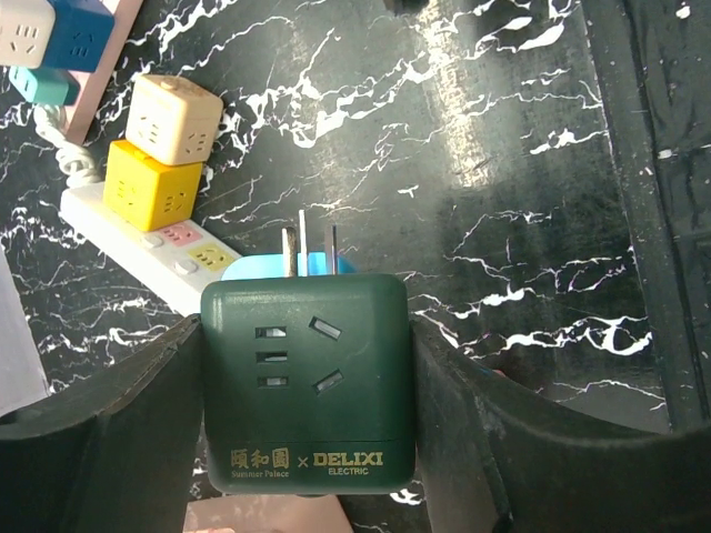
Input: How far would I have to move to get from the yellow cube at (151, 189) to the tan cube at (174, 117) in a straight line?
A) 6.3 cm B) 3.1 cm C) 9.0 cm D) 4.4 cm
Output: A) 6.3 cm
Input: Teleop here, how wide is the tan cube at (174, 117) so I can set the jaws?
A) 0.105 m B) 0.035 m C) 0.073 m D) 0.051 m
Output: C) 0.073 m
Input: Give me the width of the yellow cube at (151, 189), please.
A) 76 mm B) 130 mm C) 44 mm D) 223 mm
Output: A) 76 mm
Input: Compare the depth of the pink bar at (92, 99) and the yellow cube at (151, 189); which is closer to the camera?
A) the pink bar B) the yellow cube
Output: B) the yellow cube
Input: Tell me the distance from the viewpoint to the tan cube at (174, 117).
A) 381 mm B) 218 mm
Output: A) 381 mm
